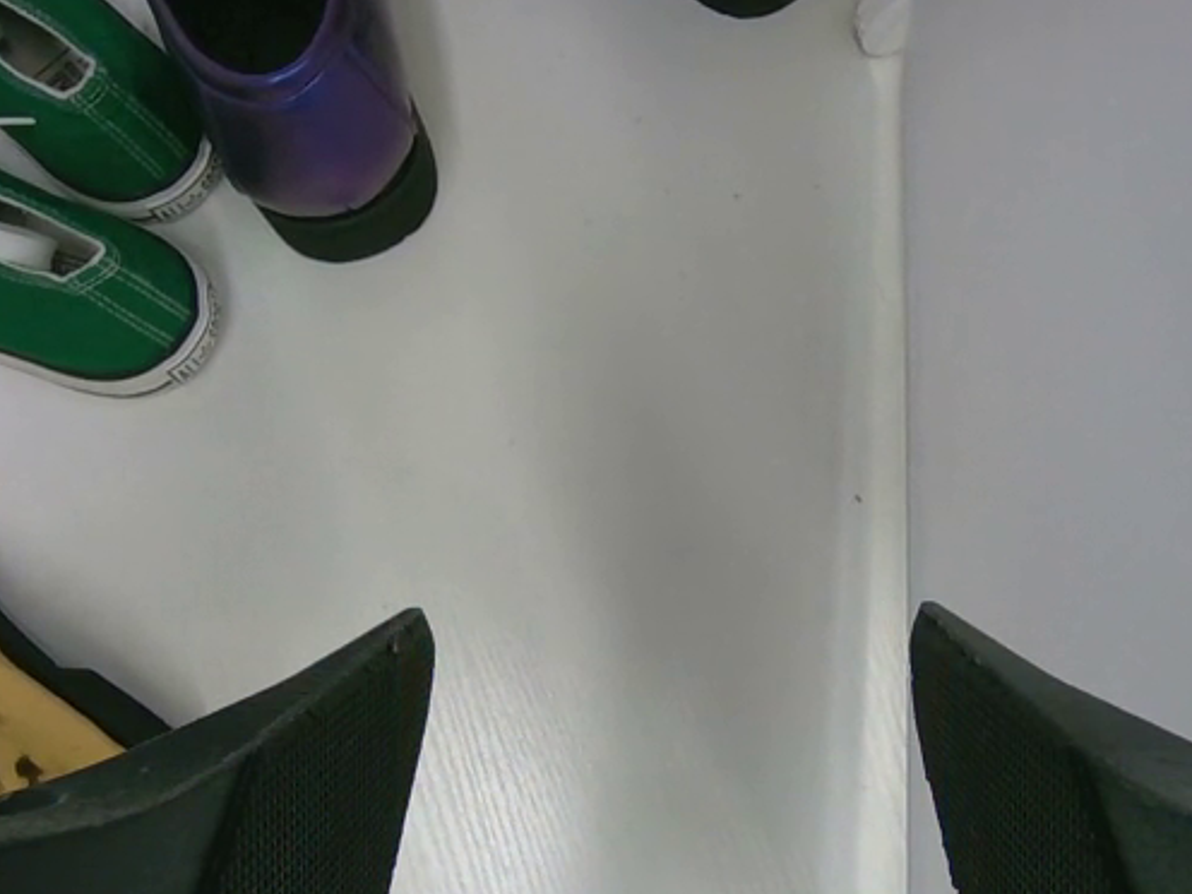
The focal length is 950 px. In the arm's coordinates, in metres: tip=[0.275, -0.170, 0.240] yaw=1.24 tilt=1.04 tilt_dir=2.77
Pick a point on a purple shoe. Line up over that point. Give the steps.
Purple shoe: at (272, 25)
Going straight down, the gripper lands at: (640, 648)
Offset right in the image ≈ -0.123 m
Offset up in the image ≈ 0.205 m
Image right, in the arm's axes = (cos(yaw), sin(yaw)) = (cos(1.24), sin(1.24)) = (0.325, 0.946)
Image up, in the arm's axes = (-sin(yaw), cos(yaw)) = (-0.946, 0.325)
Move = offset right × image right + offset up × image up = -0.123 × (0.325, 0.946) + 0.205 × (-0.946, 0.325) = (-0.234, -0.050) m
New position = tip + move = (0.275, -0.170) + (-0.234, -0.050) = (0.041, -0.220) m
Length of the move = √((-0.234)² + (-0.050)²) = 0.239 m
Lined up before moving (within 0.02 m)? 0.239 ≥ 0.02, so no
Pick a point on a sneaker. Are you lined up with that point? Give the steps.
Sneaker: at (22, 277)
Going straight down, the gripper lands at: (640, 648)
Offset right in the image ≈ -0.216 m
Offset up in the image ≈ 0.128 m
Image right, in the arm's axes = (cos(yaw), sin(yaw)) = (cos(1.24), sin(1.24)) = (0.325, 0.946)
Image up, in the arm's axes = (-sin(yaw), cos(yaw)) = (-0.946, 0.325)
Move = offset right × image right + offset up × image up = -0.216 × (0.325, 0.946) + 0.128 × (-0.946, 0.325) = (-0.191, -0.163) m
New position = tip + move = (0.275, -0.170) + (-0.191, -0.163) = (0.084, -0.333) m
Length of the move = √((-0.191)² + (-0.163)²) = 0.251 m
Lined up (within 0.02 m)? 0.251 ≥ 0.02, so no
